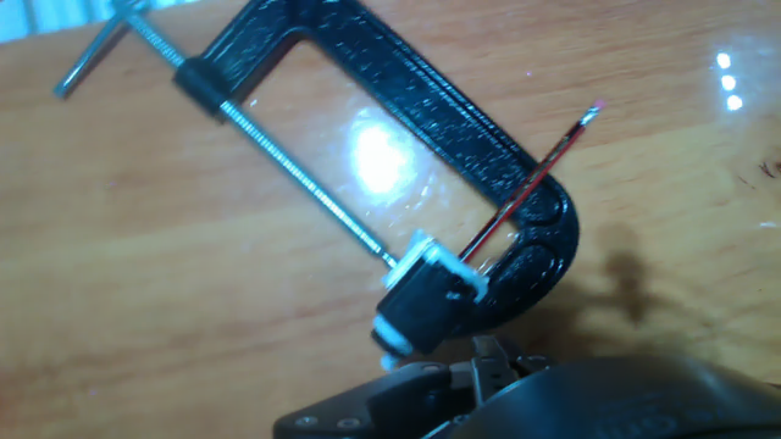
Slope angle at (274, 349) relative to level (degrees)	0
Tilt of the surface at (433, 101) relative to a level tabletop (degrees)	1
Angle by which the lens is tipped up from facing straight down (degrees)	2
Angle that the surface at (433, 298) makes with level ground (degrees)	10
